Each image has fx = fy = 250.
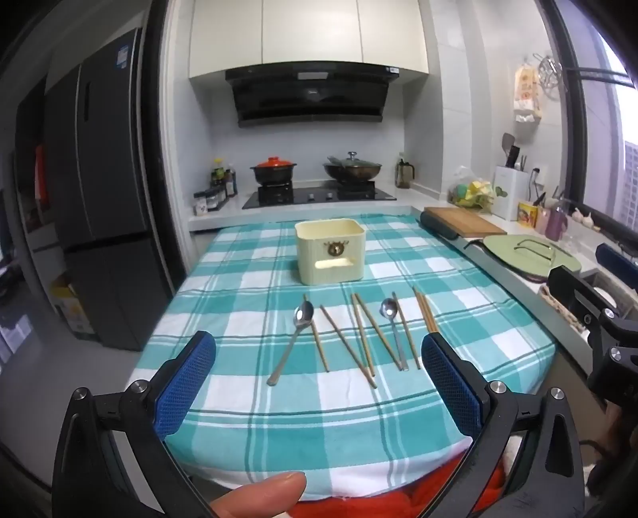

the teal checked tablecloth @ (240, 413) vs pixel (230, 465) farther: the teal checked tablecloth @ (240, 413)
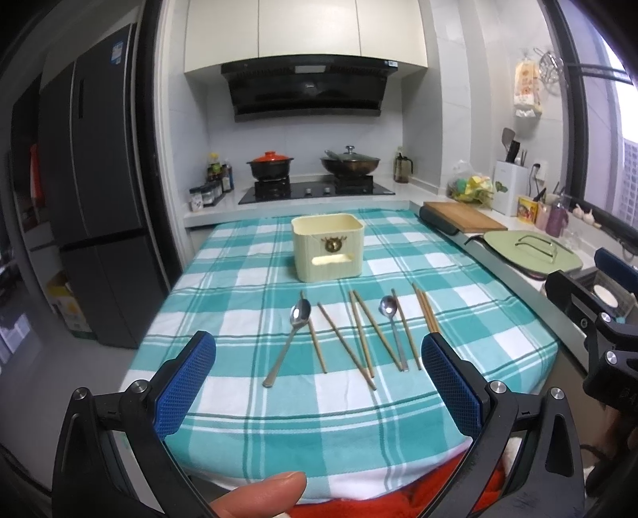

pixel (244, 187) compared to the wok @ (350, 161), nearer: the wok @ (350, 161)
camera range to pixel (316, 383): 33.3 cm
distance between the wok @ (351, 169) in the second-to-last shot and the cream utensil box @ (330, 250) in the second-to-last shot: 73.6 cm
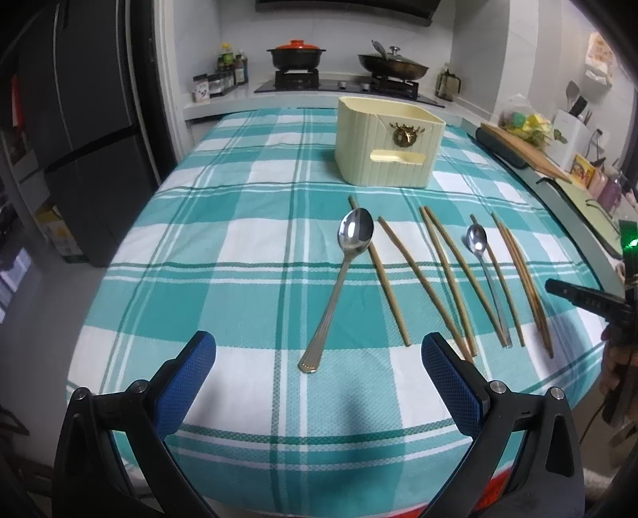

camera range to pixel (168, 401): 6.3 cm
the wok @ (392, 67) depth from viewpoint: 70.8 cm
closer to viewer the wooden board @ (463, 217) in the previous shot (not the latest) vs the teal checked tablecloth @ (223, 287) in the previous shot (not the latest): the teal checked tablecloth
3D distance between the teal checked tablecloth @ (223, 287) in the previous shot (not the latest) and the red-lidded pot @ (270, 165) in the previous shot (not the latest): 77.7 cm
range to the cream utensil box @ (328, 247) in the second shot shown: 54.2 cm
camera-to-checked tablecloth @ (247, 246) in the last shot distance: 28.0 cm
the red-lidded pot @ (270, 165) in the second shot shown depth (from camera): 113.0 cm
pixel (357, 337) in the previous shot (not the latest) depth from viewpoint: 41.5 cm
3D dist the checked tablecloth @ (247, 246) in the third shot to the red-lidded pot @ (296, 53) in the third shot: 90.9 cm
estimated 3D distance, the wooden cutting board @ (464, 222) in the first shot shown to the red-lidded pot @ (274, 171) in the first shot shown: 89.9 cm
